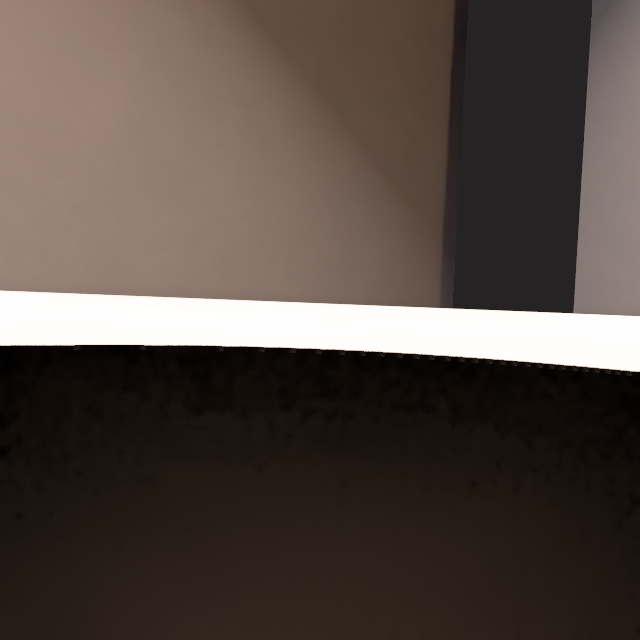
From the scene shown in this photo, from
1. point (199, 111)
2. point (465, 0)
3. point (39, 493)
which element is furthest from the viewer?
point (465, 0)

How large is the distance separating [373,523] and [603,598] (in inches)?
1.84

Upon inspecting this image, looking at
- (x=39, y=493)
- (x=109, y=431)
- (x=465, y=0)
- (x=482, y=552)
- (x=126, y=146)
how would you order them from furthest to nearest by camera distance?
(x=465, y=0) > (x=126, y=146) > (x=109, y=431) > (x=39, y=493) > (x=482, y=552)

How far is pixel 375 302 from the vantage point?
2260mm

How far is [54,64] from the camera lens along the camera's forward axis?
1.26 m

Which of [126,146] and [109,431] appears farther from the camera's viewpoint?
[126,146]

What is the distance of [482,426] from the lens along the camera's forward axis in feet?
0.68

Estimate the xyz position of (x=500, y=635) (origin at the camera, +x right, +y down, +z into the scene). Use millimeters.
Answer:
(29, 50, 74)

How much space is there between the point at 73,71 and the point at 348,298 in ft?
4.29

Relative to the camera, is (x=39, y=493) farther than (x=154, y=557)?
Yes

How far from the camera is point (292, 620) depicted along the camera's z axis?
0.08 meters

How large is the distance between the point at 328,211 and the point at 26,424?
190.1cm

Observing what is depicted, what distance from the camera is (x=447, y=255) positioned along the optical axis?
269.0 centimetres

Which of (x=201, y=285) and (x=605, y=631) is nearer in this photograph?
(x=605, y=631)

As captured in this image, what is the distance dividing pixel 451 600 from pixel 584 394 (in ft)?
0.85

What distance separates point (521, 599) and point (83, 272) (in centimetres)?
145.7

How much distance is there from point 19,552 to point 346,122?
7.127 feet

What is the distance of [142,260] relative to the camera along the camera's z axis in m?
1.45

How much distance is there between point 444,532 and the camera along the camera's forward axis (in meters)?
0.11

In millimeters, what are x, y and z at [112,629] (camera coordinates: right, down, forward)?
(-32, 48, 72)

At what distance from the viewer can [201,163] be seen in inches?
62.06

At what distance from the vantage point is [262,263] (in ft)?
5.83

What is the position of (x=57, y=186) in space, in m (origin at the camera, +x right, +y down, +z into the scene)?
(-0.724, -0.368, 1.279)
